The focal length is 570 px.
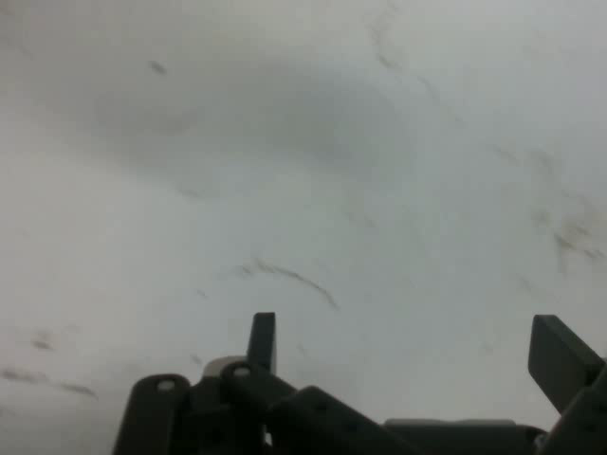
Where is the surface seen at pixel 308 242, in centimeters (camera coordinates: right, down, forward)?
(0.2, 0.8, 31.1)

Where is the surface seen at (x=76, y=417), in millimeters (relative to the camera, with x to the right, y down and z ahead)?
(-120, 101, 306)

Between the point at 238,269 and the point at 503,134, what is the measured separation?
0.534ft

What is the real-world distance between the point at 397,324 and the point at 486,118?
12.3cm

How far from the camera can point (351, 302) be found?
0.32 meters

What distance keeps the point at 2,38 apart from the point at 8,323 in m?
0.14

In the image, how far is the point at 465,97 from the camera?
31.3cm

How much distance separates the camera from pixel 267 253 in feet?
1.01

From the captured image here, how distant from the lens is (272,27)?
0.984 feet

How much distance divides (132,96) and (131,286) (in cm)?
9.9

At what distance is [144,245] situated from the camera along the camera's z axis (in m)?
0.30

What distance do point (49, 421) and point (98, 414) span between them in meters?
0.03

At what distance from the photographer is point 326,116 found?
1.006ft

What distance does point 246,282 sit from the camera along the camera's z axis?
309mm

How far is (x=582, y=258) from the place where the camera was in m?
0.33

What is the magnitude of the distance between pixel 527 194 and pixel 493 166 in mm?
25

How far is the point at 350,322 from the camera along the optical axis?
31.7 cm

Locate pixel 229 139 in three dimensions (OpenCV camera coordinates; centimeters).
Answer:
(-4.0, -4.6, 30.2)
